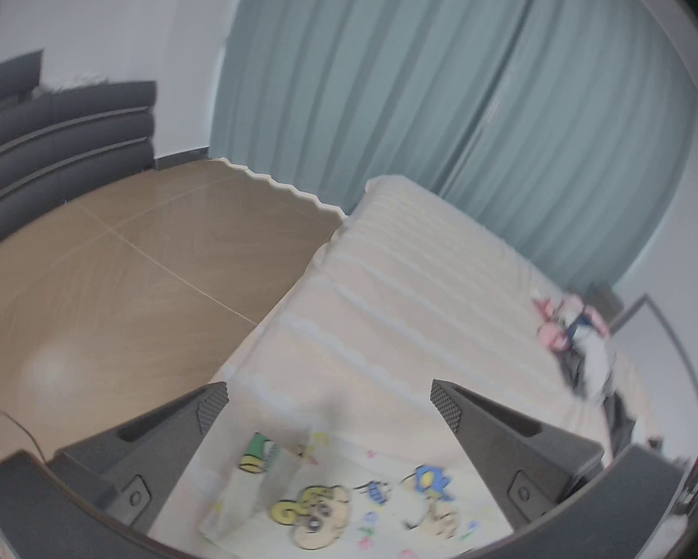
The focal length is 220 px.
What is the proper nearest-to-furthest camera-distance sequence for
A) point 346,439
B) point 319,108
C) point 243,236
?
point 346,439
point 243,236
point 319,108

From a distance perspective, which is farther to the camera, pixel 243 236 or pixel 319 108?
pixel 319 108

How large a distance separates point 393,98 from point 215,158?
1348 millimetres

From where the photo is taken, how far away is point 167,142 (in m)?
0.974

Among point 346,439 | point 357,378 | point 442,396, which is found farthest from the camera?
point 357,378

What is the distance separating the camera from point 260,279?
0.789 m

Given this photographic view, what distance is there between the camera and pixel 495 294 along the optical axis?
47.9 centimetres

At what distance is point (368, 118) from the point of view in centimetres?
109.3

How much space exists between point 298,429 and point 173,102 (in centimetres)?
166.7

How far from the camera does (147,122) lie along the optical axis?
76.2cm

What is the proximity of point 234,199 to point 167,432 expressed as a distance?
1.324 metres

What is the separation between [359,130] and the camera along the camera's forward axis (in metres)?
1.143

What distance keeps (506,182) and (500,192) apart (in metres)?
0.070

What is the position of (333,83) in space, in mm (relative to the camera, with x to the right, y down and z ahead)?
(-67, -1112, 995)

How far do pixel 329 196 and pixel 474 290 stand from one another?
1229 mm

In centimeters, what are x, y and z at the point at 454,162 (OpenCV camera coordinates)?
(61.7, -66.5, 112.5)

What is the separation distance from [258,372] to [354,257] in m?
0.229

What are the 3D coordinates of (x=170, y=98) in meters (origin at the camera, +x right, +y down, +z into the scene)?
(-1.011, -1.058, 0.797)

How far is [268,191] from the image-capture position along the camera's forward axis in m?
1.335

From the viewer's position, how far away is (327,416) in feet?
0.529

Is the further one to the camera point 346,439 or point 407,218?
point 407,218

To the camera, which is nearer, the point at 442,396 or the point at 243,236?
the point at 442,396

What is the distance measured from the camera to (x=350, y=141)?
3.921ft
